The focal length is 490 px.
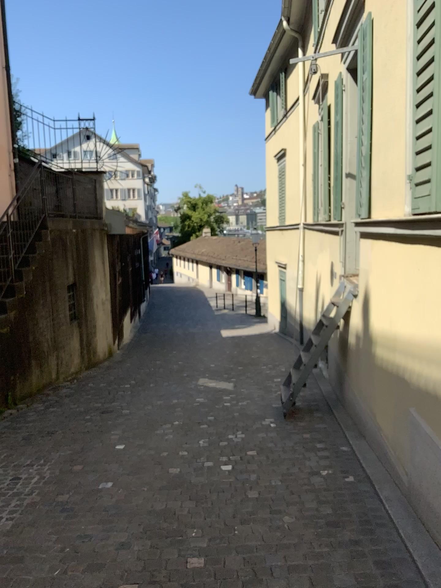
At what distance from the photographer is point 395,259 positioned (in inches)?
129

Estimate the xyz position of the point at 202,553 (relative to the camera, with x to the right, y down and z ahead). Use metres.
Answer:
(-0.10, 1.40, 2.65)

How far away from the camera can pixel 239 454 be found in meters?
4.15

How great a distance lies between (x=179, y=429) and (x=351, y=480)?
78.2 inches

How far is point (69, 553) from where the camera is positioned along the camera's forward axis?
273 cm

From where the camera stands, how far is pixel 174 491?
11.4 ft

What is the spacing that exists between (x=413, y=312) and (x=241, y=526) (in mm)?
1619

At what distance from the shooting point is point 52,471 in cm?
398

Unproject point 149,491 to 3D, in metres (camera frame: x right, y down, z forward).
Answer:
(-0.51, 1.41, 3.49)

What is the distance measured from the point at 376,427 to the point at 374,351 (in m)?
0.58

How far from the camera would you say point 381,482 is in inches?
131

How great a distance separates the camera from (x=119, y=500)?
11.0 feet

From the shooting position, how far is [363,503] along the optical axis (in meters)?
3.15

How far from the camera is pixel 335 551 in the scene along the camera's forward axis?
2.60 meters

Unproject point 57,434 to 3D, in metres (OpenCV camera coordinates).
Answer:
(-1.66, 1.43, 5.00)
